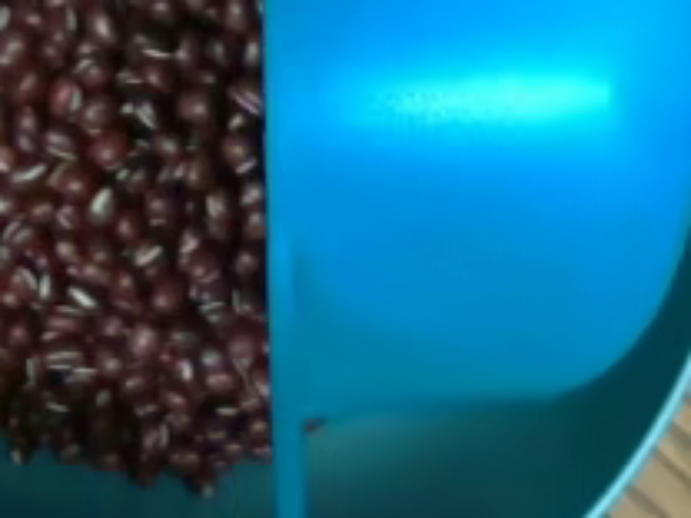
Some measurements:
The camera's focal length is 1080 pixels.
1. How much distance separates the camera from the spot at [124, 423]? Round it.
0.20 metres
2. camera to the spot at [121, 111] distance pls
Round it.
0.19 metres
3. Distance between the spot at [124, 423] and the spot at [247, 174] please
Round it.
0.05 metres
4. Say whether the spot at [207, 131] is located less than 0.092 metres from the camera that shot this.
nope
